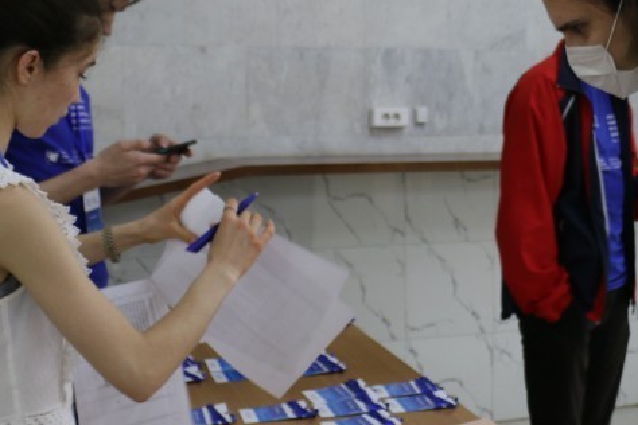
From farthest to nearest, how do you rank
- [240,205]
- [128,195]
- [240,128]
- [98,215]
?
[240,128], [128,195], [98,215], [240,205]

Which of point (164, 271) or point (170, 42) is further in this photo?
point (170, 42)

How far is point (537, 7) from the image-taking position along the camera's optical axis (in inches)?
186

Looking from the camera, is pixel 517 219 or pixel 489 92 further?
pixel 489 92

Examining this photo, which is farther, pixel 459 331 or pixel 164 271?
pixel 459 331

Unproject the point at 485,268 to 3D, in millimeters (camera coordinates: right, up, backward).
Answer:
(762, -256, -4740)

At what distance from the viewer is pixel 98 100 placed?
14.0ft

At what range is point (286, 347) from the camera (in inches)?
72.3

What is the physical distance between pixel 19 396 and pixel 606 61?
907 mm

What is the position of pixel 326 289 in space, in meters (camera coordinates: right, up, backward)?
(0.01, -0.14, -1.82)

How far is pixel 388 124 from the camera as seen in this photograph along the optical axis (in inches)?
180

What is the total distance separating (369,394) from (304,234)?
84.5 inches

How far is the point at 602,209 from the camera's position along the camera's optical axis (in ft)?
9.73

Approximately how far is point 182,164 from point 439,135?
3.79 ft

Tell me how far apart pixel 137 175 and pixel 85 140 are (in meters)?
0.42

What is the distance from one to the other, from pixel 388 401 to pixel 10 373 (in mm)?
1136

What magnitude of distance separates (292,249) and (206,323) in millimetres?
401

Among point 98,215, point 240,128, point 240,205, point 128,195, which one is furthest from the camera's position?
point 240,128

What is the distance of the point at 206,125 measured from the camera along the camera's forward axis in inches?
173

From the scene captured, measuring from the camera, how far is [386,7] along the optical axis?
14.9 ft

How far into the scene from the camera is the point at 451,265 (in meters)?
4.69

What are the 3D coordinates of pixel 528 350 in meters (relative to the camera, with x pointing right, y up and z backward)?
(0.63, -0.41, -3.09)

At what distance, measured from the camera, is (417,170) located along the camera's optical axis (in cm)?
422
